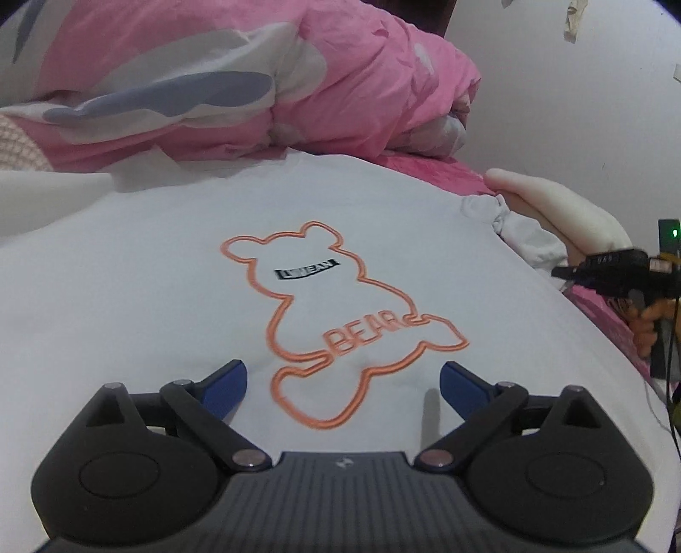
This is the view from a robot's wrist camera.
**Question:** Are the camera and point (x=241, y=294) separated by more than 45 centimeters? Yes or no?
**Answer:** no

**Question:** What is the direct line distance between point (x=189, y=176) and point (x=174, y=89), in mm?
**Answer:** 105 millimeters

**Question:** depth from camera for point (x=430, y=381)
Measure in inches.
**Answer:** 7.1 inches

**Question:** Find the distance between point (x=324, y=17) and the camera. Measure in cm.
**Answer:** 28.6 centimeters

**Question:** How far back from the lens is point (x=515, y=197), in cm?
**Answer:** 51.2 centimeters

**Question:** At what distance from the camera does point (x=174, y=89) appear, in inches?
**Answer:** 8.8 inches

